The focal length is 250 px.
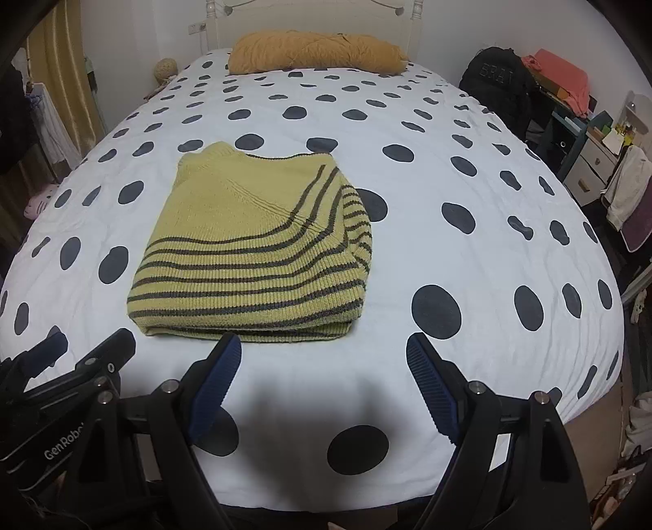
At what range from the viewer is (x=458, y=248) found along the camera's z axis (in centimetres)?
29.3

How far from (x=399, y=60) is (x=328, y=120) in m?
0.765

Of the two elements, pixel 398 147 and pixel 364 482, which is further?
pixel 398 147

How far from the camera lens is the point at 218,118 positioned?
1.674 feet

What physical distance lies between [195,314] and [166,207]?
0.510 feet

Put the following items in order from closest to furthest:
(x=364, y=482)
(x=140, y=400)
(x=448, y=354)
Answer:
1. (x=140, y=400)
2. (x=364, y=482)
3. (x=448, y=354)

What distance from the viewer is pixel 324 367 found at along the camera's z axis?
214mm

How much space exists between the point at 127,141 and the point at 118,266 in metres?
0.499

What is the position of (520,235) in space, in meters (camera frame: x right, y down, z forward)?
(0.320, -0.055, 0.314)

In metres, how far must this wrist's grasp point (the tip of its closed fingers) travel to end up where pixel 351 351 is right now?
0.104

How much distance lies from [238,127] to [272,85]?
36.5 centimetres

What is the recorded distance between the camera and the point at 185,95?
0.677 m

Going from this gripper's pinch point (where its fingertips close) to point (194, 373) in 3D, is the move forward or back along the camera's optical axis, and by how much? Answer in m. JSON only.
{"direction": "back", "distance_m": 0.049}

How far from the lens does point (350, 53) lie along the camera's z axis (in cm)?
78.8

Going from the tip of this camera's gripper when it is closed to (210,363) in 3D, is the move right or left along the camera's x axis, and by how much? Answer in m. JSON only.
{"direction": "left", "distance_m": 0.047}

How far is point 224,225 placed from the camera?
25.3 centimetres

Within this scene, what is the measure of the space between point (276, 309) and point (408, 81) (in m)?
1.114

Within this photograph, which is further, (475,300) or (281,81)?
(281,81)

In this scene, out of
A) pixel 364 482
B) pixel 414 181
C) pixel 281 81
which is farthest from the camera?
pixel 281 81

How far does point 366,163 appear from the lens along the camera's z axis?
0.390 metres

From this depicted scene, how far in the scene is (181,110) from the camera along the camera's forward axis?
22.57 inches

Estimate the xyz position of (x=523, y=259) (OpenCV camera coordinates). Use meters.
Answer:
(0.295, -0.014, 0.284)

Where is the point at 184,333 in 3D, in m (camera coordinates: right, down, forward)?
(-0.138, 0.064, 0.215)

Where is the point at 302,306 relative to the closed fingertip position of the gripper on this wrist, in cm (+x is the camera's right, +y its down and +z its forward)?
(-1.9, -0.6, 7.5)

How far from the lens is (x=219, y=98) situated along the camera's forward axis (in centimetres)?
61.6

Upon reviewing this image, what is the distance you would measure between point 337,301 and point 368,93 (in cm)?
72.7

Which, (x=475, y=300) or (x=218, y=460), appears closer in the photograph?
(x=218, y=460)
